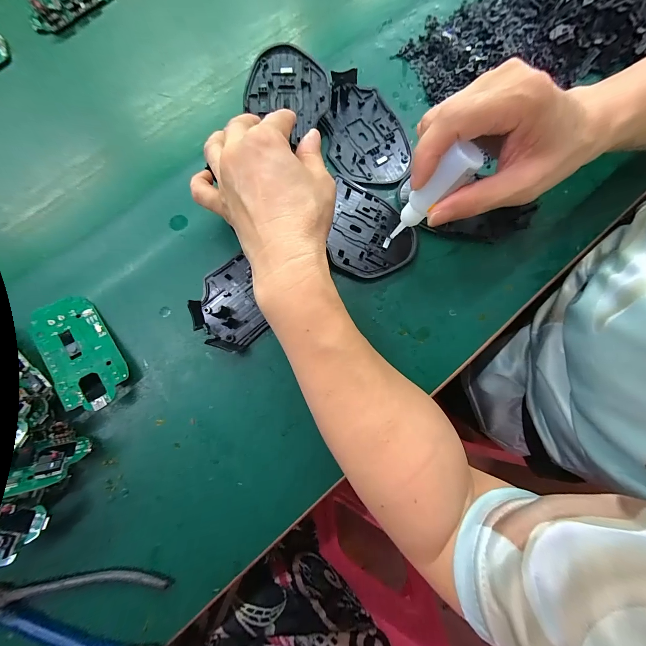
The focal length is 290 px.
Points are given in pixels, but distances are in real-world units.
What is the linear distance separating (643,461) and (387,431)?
132 millimetres

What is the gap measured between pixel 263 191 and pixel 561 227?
26.8cm

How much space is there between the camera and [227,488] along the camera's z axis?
224mm

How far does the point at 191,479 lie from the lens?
0.224 m

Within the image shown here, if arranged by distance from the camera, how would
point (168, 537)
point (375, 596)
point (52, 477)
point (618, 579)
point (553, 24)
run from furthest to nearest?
point (375, 596), point (553, 24), point (168, 537), point (52, 477), point (618, 579)

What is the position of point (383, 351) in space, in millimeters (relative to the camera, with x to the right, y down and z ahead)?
(51, 24, 244)

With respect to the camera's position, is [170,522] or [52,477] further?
[170,522]

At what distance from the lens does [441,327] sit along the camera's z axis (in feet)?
0.821

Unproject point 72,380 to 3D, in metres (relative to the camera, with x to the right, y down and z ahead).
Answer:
(-0.186, 0.043, 0.217)

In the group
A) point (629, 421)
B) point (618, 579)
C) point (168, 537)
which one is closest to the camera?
point (618, 579)

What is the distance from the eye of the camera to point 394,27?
0.302 m

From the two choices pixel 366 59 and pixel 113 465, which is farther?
pixel 366 59

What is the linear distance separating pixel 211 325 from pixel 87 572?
7.68 inches

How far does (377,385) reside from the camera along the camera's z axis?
0.174 meters

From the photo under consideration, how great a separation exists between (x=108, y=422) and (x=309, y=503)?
0.168 m

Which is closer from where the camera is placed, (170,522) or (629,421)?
(629,421)

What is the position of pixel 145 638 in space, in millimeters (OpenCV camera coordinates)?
(-125, 221, 204)

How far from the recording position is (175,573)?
0.693 ft

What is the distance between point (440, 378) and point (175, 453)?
0.220 m

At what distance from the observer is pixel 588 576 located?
0.120m

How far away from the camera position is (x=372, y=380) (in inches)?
6.86

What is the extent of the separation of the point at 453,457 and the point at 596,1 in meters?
0.430

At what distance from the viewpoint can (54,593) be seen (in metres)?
0.204
